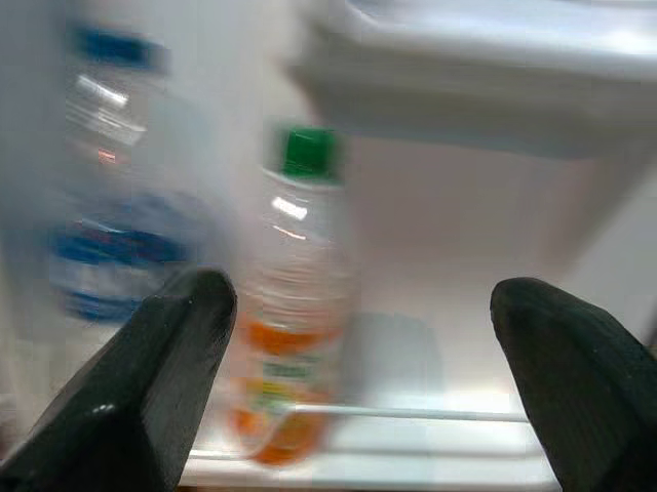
Operator: Compute the depth of the spot at pixel [327, 400] in camera coordinates. Answer in a sentence.
Robot: I'd estimate 0.251 m.
Operator: How far is the spot at pixel [375, 458] from where the picture was taken? Answer in a sentence.
Robot: I'd estimate 0.255 m.
Operator: From the camera, how far is the spot at pixel [280, 319]? Tell me briefly.
Robot: Roughly 0.206 m.
